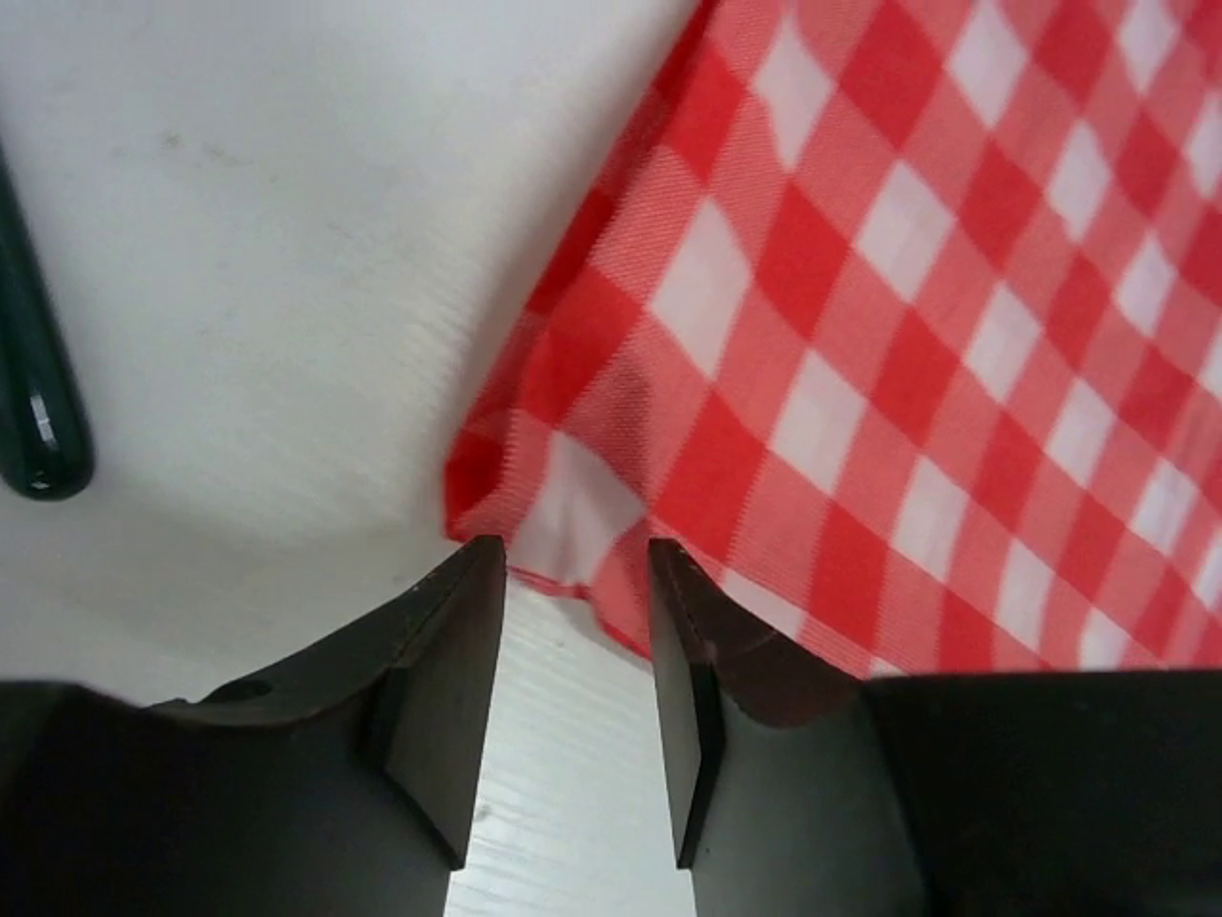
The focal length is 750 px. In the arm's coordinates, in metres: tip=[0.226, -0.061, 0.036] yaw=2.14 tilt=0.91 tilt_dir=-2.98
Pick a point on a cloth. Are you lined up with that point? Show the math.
Cloth: at (867, 333)
Where the gripper would land if lowered straight down: (561, 540)
Gap right in the image ≈ 0.099 m
Gap up in the image ≈ 0.049 m
Image right, in the arm's axes = (cos(yaw), sin(yaw)) = (cos(2.14), sin(2.14)) = (-0.539, 0.842)
Image up, in the arm's axes = (-sin(yaw), cos(yaw)) = (-0.842, -0.539)
Move = gap right × image right + gap up × image up = 0.099 × (-0.539, 0.842) + 0.049 × (-0.842, -0.539) = (-0.095, 0.057) m
Goal = tip + move = (0.226, -0.061) + (-0.095, 0.057) = (0.131, -0.004) m
Distance to move = √((-0.095)² + 0.057²) = 0.111 m
Lined up (within 0.02 m)? 0.111 ≥ 0.02, so no
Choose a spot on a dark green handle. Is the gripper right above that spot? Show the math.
Dark green handle: at (44, 430)
Where the gripper would land if lowered straight down: (561, 540)
Gap right in the image ≈ -0.091 m
Gap up in the image ≈ 0.025 m
Image right, in the arm's axes = (cos(yaw), sin(yaw)) = (cos(2.14), sin(2.14)) = (-0.539, 0.842)
Image up, in the arm's axes = (-sin(yaw), cos(yaw)) = (-0.842, -0.539)
Move = gap right × image right + gap up × image up = -0.091 × (-0.539, 0.842) + 0.025 × (-0.842, -0.539) = (0.028, -0.090) m
Goal = tip + move = (0.226, -0.061) + (0.028, -0.090) = (0.254, -0.151) m
Distance to move = √(0.028² + (-0.090)²) = 0.094 m
Lined up (within 0.02 m)? 0.094 ≥ 0.02, so no
